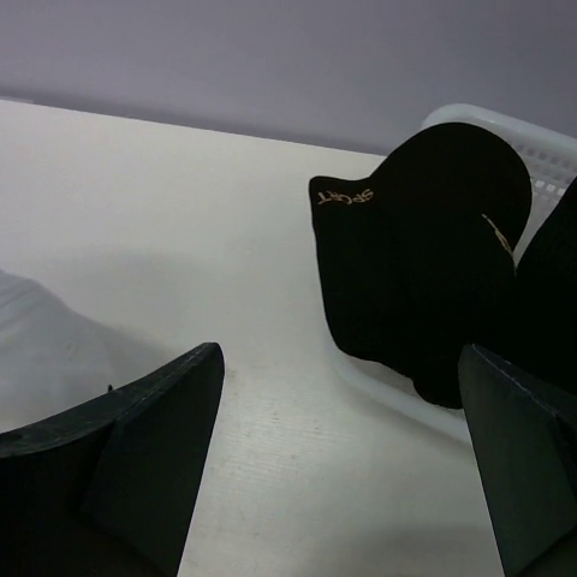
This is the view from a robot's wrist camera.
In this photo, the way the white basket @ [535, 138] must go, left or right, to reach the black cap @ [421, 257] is left.
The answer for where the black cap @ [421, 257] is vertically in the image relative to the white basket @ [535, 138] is down.
